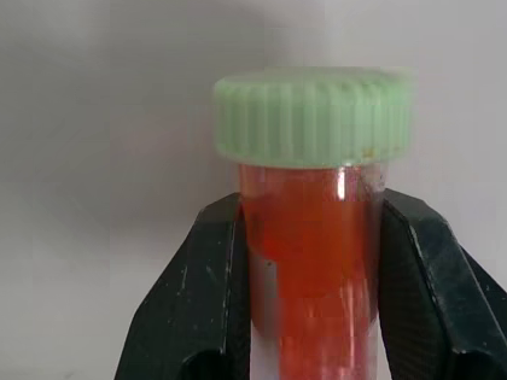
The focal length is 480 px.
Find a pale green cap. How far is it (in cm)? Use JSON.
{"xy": [290, 117], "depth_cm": 7.1}
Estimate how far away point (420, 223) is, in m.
0.076
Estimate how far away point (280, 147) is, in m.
0.072
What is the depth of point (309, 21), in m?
0.107
